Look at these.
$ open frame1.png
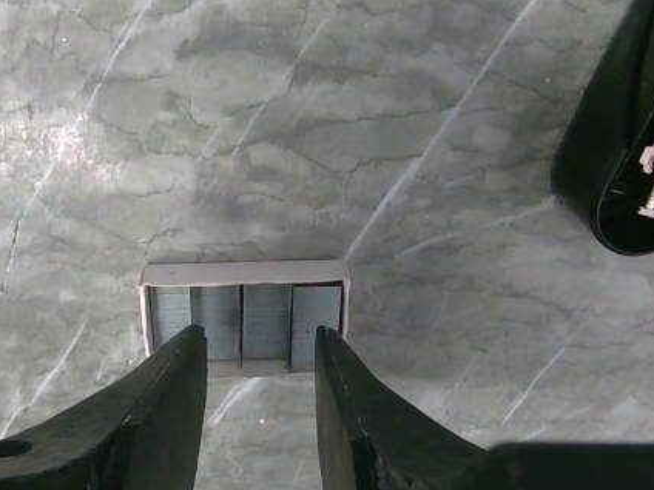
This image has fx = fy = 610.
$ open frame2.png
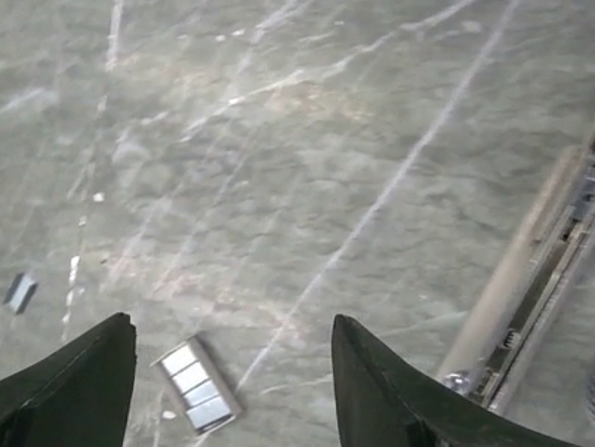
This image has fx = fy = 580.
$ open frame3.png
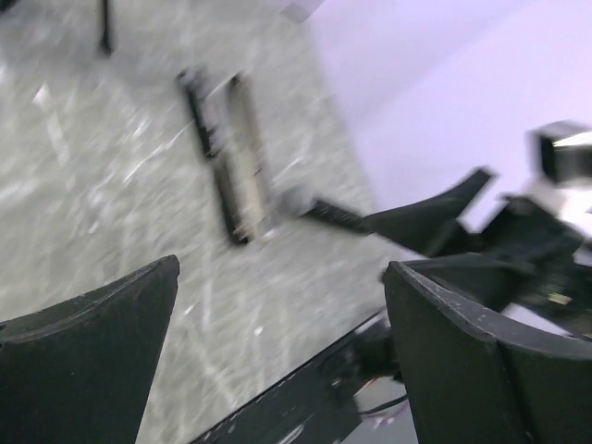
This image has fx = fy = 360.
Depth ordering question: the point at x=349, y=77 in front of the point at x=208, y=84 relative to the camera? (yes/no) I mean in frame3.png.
No.

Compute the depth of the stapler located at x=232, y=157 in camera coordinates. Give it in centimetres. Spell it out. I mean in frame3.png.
Fifty-seven centimetres.

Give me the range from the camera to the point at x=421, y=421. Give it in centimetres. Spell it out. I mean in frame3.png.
Ten centimetres.

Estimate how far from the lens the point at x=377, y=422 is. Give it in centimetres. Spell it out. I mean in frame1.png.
Nine centimetres.

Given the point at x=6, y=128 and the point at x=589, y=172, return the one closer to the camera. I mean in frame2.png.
The point at x=589, y=172.

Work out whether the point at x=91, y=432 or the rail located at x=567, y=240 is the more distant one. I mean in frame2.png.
The rail located at x=567, y=240.

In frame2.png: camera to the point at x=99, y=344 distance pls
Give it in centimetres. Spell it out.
Eleven centimetres.

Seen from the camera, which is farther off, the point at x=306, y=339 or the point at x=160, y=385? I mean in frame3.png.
The point at x=306, y=339.

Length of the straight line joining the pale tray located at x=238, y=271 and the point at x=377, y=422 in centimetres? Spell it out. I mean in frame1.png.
Eight centimetres.

